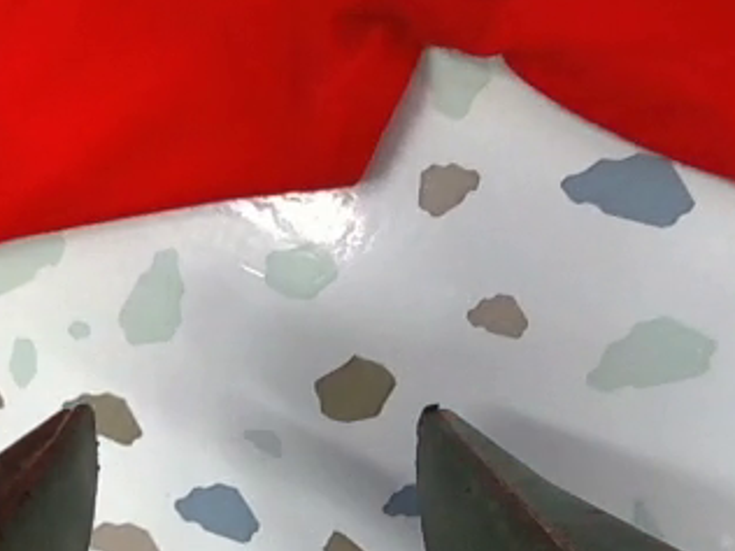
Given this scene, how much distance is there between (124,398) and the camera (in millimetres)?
189

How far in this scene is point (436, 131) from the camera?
0.16 metres

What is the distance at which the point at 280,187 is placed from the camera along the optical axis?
0.545 feet

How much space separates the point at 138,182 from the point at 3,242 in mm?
37

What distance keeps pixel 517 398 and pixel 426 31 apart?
6.5 cm

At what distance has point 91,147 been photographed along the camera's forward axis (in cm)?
17.5

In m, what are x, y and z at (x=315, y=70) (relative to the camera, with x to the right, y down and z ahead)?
(-0.009, -0.035, 0.160)

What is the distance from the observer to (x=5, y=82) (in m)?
0.18

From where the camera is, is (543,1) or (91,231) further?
(91,231)

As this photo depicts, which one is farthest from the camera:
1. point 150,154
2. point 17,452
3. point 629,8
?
point 150,154

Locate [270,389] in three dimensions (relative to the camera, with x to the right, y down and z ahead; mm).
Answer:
(-19, 22, 179)

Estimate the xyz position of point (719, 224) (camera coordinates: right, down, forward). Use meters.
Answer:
(0.055, -0.008, 0.151)

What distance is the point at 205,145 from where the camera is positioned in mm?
168

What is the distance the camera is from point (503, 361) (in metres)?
0.17

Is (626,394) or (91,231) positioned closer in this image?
(626,394)

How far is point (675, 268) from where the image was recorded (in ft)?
0.51

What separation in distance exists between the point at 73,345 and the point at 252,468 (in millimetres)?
47

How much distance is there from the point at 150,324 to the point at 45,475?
0.08 m

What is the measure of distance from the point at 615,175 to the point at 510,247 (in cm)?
2.0

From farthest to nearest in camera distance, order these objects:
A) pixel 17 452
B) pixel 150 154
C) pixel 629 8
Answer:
1. pixel 150 154
2. pixel 629 8
3. pixel 17 452

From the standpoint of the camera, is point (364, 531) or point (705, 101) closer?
point (705, 101)

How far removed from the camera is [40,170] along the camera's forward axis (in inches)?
7.03

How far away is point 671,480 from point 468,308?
0.148 ft
